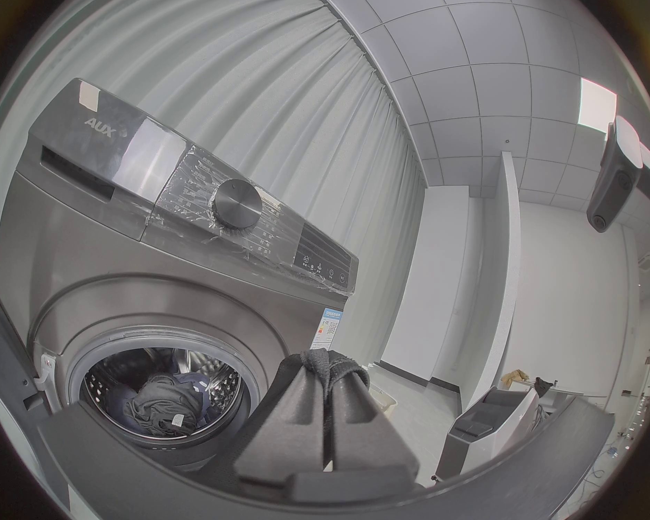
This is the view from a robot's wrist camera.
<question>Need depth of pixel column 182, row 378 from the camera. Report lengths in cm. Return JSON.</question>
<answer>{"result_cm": 34.5}</answer>
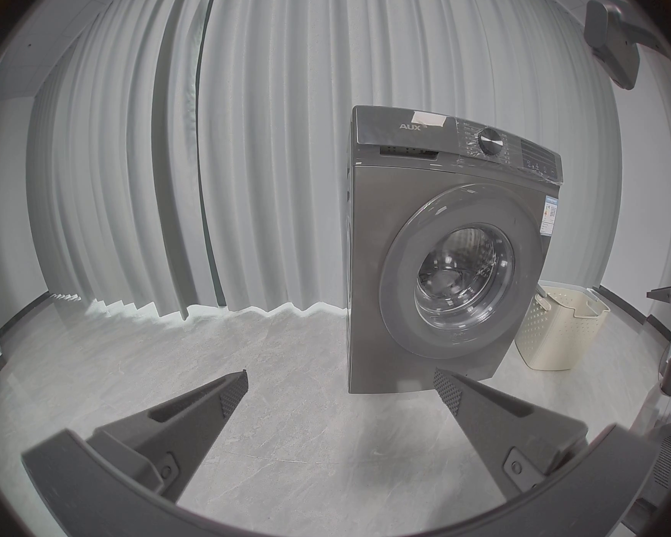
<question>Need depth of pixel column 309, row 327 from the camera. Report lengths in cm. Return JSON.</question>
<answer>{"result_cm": 102.2}</answer>
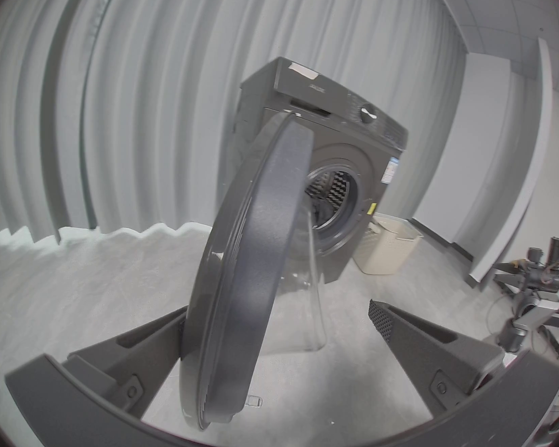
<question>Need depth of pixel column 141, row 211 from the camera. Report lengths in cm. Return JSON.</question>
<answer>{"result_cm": 82.6}</answer>
